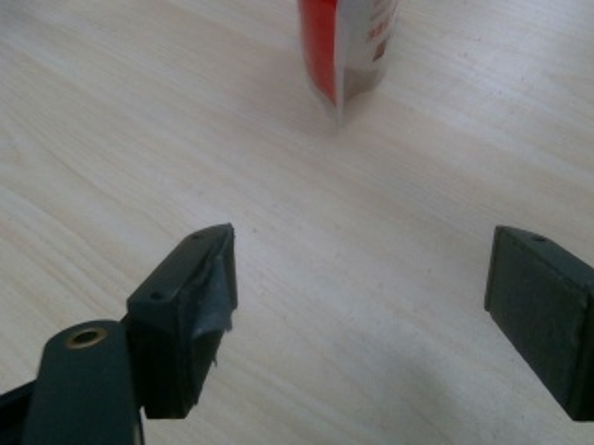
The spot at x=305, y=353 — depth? 0.132 metres
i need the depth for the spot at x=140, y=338 0.067 metres
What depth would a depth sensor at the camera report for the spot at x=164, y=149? 0.187 metres
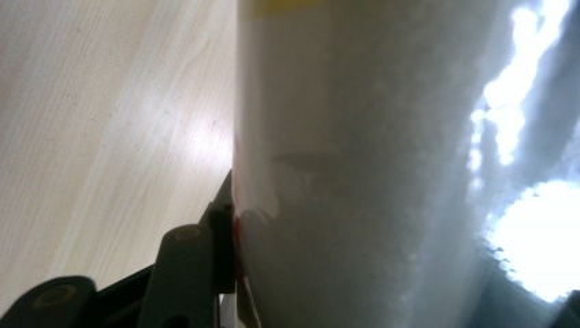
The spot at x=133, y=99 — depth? 0.196 metres
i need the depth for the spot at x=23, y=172 0.142 metres
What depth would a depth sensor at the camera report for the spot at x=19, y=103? 0.132 metres
